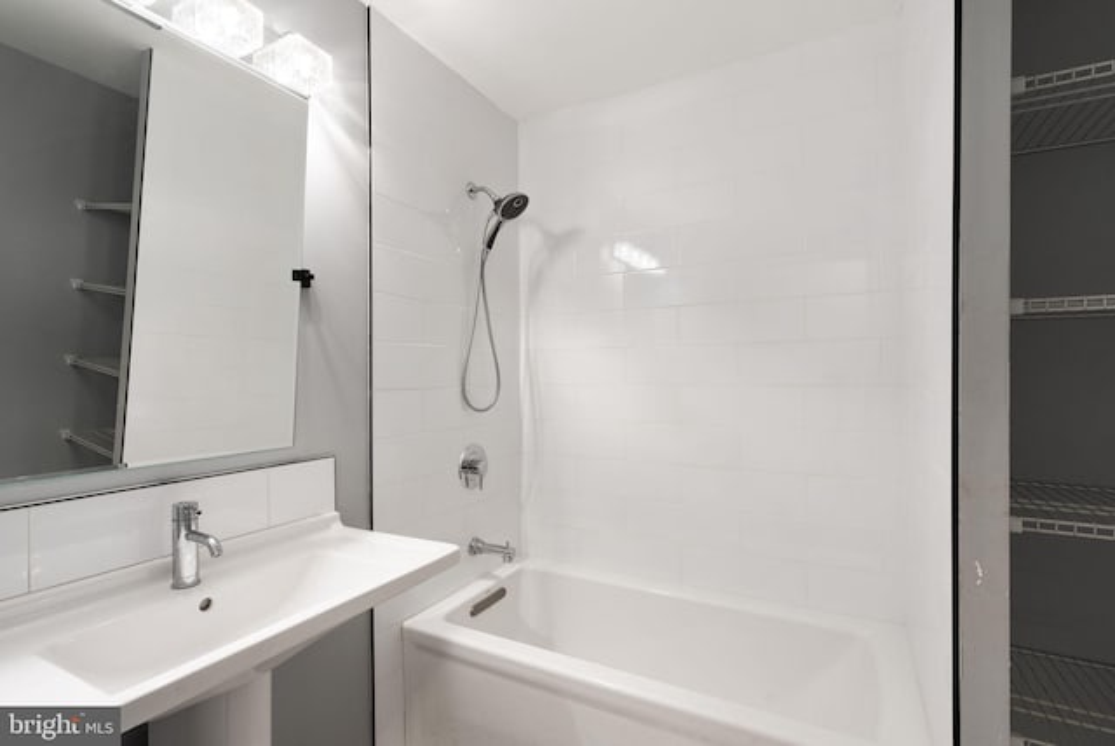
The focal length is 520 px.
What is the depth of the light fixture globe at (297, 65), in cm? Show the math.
Edges: (264, 46), (329, 85)
Actual size ≈ 20.8 cm
Size in pixels = √((329 − 264)² + (85 − 46)²) = 76 px
Distance = focal length × actual size ÷ size in pixels = 520 × 20.8 ÷ 76 = 142.3 cm
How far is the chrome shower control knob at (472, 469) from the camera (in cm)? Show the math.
Edges: (472, 443), (472, 489)
Actual size ≈ 18.4 cm
Size in pixels = 489 − 443 = 46 px
Distance = focal length × actual size ÷ size in pixels = 520 × 18.4 ÷ 46 = 208.0 cm
